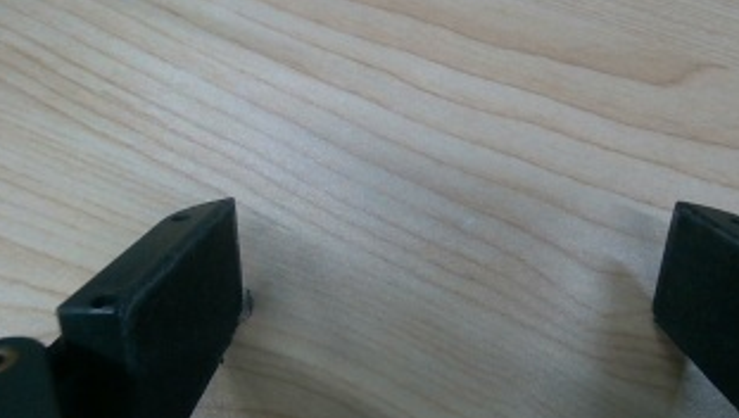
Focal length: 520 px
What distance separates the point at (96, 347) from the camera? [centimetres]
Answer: Around 6.2 centimeters
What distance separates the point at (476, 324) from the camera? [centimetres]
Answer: Around 10.0 centimeters
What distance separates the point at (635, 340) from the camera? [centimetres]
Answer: Around 9.7 centimeters
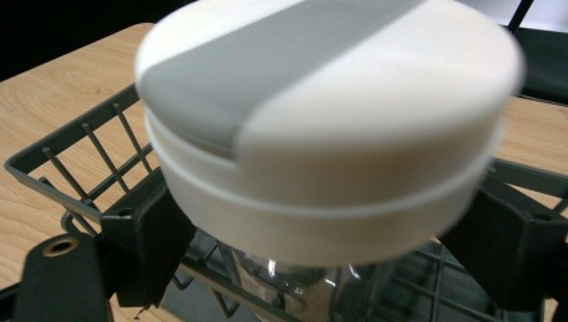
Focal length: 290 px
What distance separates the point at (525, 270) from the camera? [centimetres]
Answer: Around 6.2 centimeters
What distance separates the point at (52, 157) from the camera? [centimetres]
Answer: Around 13.4 centimeters
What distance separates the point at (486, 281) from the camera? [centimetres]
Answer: Around 7.0 centimeters
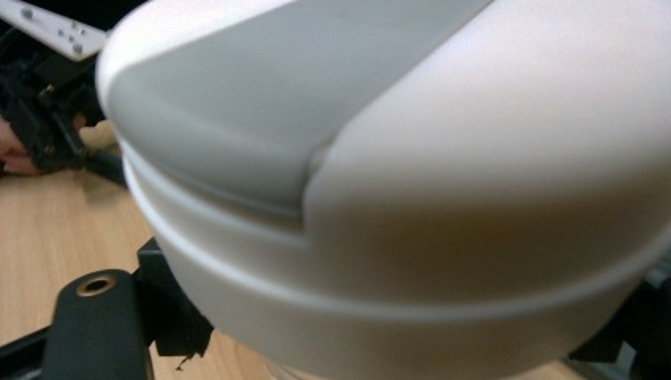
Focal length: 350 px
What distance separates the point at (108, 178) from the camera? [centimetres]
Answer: Around 29.0 centimeters
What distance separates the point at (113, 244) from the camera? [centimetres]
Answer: Around 25.7 centimeters
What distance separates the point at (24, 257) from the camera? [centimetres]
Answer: Around 25.3 centimeters
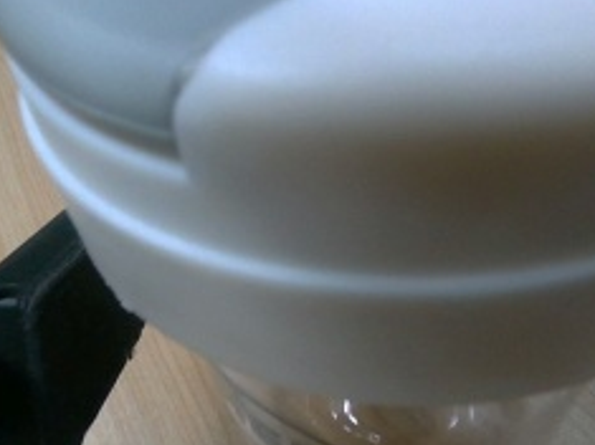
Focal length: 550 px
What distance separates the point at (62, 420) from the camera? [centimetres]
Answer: Around 7.0 centimeters
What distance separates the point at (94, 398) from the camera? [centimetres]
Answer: Around 7.7 centimeters
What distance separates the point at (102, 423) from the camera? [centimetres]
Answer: Around 13.9 centimeters
